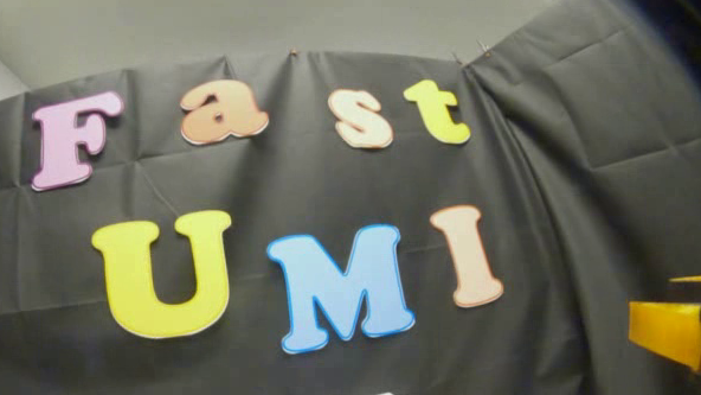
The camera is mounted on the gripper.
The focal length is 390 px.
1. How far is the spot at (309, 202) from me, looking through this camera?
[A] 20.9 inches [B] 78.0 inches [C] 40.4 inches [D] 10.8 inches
C
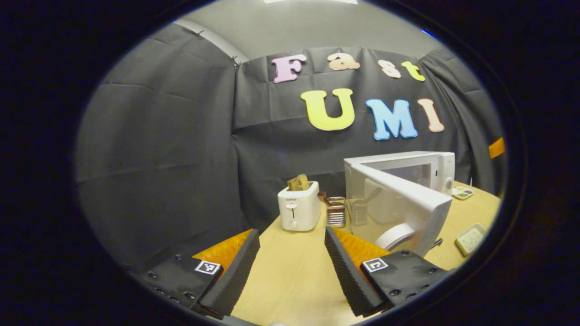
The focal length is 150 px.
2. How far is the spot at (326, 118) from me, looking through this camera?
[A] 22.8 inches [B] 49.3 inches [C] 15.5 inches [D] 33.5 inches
D
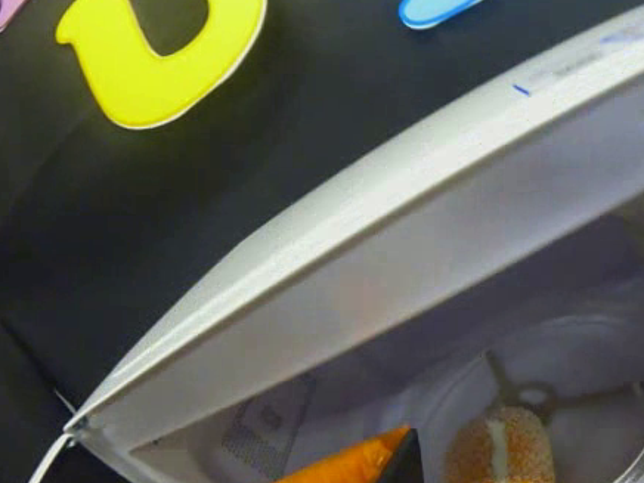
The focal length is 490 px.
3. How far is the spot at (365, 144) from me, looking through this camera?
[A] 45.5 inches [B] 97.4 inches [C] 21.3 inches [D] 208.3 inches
C
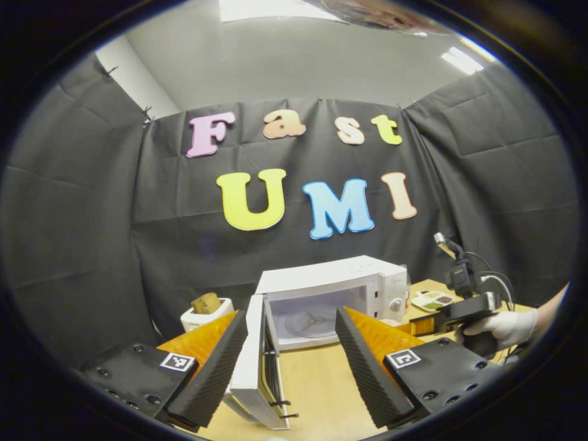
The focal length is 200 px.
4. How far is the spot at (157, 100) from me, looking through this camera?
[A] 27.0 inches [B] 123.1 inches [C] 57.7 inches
C
